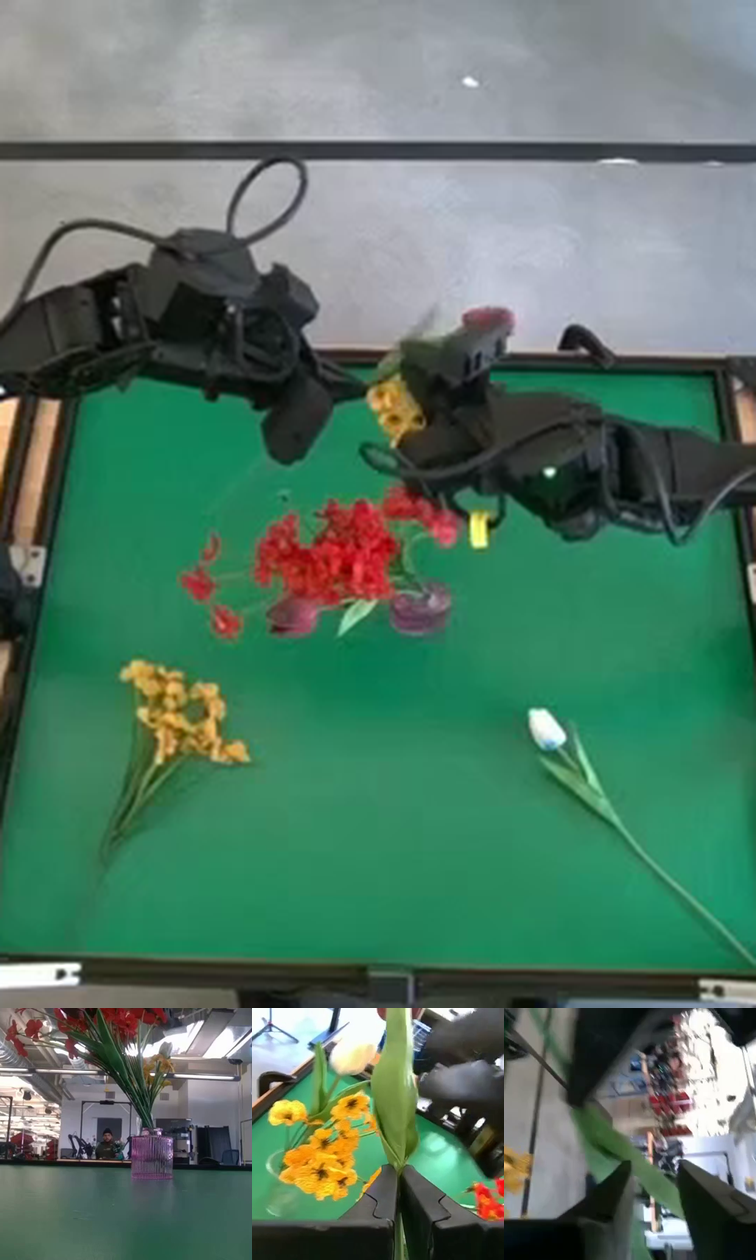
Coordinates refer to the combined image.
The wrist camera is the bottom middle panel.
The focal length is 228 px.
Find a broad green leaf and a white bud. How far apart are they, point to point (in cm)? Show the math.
Broad green leaf: pixel (393, 1099), depth ≈ 10.7 cm
White bud: pixel (355, 1056), depth ≈ 18.9 cm
Gap in the image plane ≈ 5.5 cm
Depth gap = 18.9 − 10.7 = 8.2 cm
Distance = √(gap in the image plane² + depth gap²) = √(5.5² + 8.2²) = 9.9 cm
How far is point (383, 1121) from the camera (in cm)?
11.1
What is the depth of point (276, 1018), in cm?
218.2
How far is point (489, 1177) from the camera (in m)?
0.193
